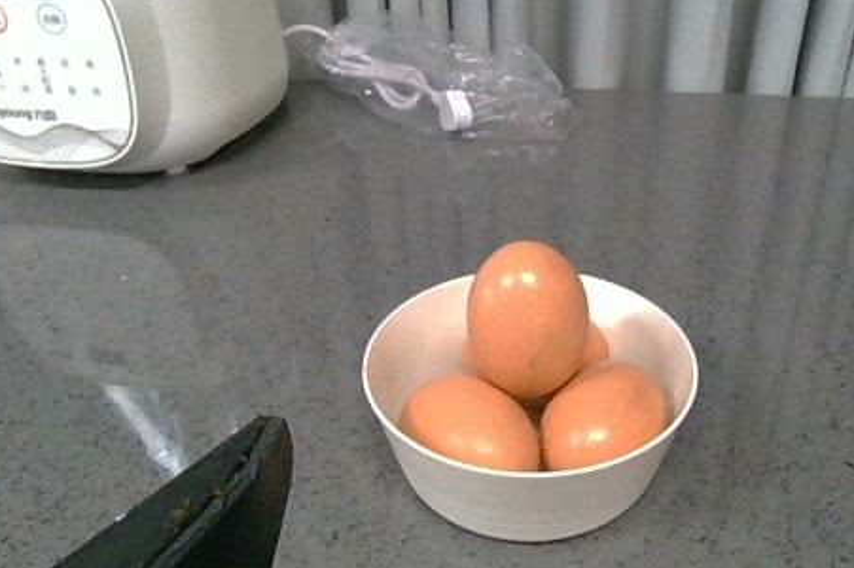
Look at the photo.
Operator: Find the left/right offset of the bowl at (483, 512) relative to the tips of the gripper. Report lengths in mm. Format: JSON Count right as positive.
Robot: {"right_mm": -21}
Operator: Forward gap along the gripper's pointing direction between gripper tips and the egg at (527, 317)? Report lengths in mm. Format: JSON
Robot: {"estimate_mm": 134}
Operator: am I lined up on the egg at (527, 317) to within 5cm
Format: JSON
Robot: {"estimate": false}
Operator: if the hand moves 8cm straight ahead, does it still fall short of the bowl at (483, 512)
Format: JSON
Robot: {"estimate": true}
